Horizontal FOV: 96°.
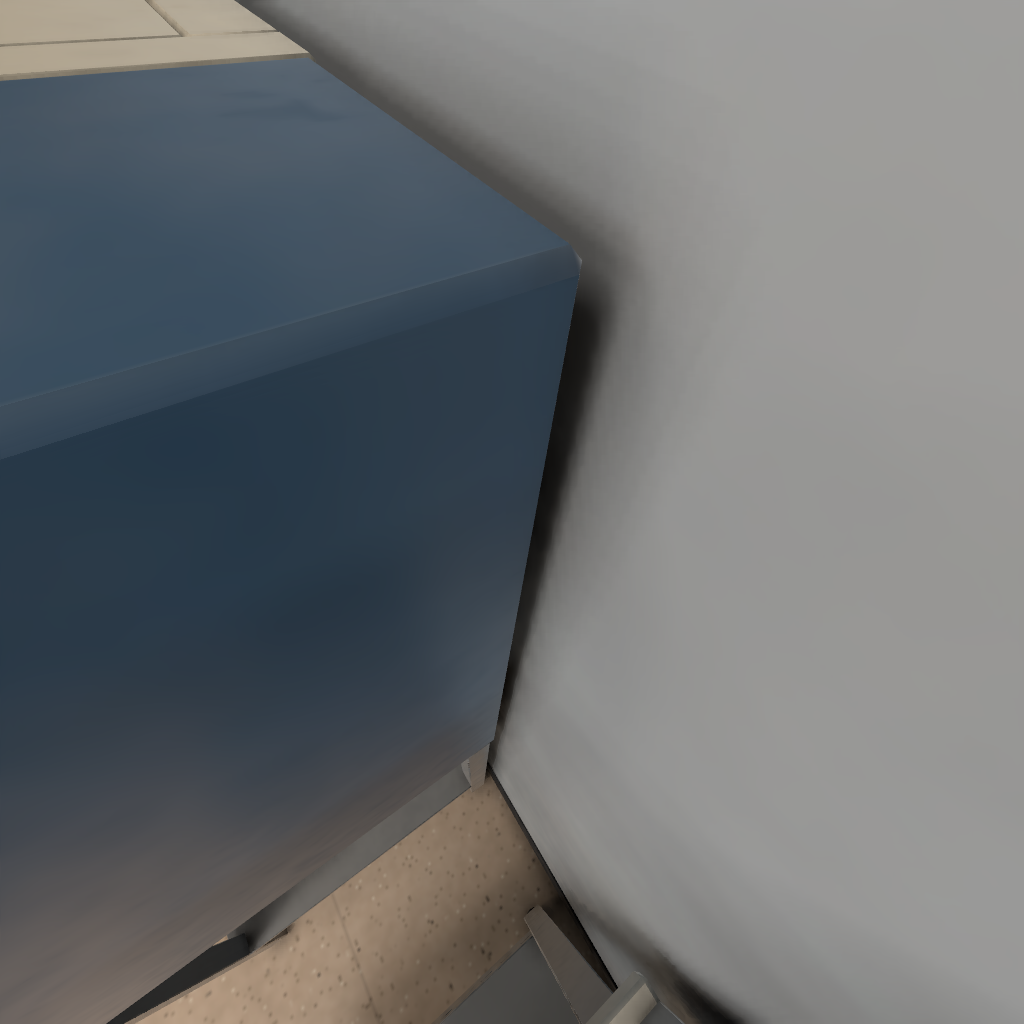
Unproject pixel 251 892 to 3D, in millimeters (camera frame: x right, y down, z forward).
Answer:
(-249, 363, 439)

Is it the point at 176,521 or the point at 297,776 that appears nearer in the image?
the point at 176,521

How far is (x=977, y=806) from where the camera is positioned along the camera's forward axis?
0.11 m

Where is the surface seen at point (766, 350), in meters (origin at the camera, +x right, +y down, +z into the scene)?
(0.059, -0.038, 0.107)

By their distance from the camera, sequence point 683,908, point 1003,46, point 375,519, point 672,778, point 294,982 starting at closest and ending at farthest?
1. point 1003,46
2. point 375,519
3. point 672,778
4. point 683,908
5. point 294,982

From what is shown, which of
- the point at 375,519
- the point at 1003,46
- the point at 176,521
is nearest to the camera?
the point at 1003,46

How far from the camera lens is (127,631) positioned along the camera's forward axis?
110 mm

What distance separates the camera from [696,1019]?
0.48m

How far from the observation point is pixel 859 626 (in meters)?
0.12

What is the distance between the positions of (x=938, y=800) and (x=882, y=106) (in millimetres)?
158

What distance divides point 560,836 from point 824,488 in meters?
0.80

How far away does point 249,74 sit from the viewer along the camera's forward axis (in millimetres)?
168

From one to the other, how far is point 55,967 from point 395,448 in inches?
15.10

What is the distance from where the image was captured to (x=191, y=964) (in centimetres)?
73.1

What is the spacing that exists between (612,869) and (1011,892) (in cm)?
48.8

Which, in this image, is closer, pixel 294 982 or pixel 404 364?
pixel 404 364

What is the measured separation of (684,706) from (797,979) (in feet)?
0.56

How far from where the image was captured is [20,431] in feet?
0.23

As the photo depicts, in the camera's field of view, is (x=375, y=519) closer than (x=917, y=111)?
No

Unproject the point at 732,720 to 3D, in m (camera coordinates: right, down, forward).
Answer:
(0.089, 0.084, 0.185)

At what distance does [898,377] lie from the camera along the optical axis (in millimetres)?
88

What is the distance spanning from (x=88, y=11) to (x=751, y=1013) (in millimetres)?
690

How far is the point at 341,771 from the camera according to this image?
0.31m
